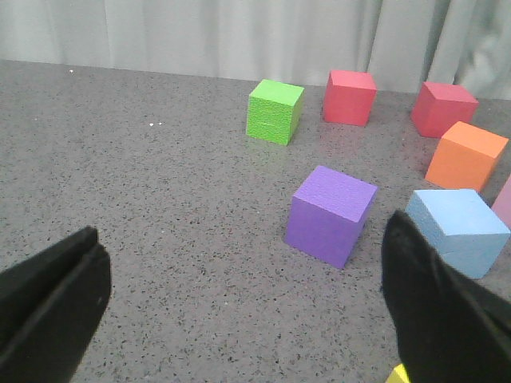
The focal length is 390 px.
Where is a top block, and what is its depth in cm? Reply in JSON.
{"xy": [444, 104], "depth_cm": 54.7}
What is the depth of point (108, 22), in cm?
64.4
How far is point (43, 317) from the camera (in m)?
0.069
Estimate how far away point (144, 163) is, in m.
0.467
